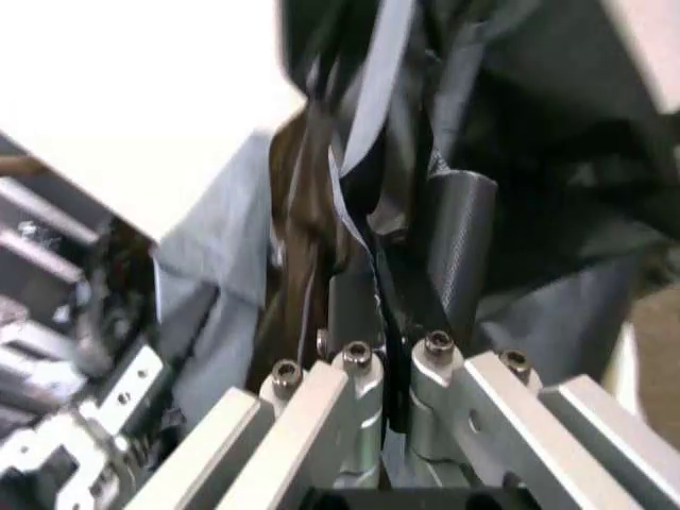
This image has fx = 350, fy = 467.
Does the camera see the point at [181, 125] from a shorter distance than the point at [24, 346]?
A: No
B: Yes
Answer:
B
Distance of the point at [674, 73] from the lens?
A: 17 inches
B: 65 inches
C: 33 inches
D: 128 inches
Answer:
A
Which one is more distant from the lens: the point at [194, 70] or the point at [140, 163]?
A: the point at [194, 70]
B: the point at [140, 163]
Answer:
B
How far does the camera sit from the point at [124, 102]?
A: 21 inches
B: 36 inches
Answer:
A
